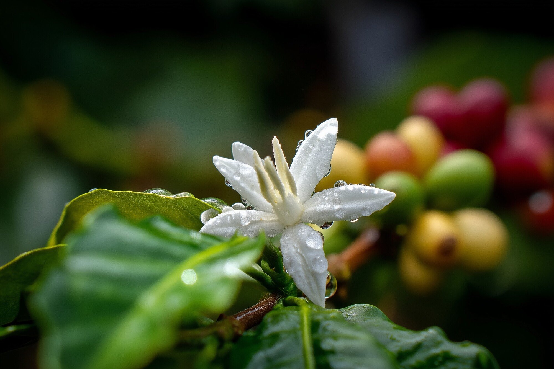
> What's the z-distance of the white coffee flower from the camera? [cm]
about 7.3cm
> What is the distance between the camera and the surface at (247, 217)? [cm]
about 7.4cm
> Depth estimate for the flower petal at (344, 203), please. [cm]
about 7.3cm
> Range to the surface at (149, 258)? [cm]
about 5.8cm
> is the surface at (81, 266) nearer to camera compared to the glossy green leaf at (133, 208)
Write 1 for yes and 0 for no.
1
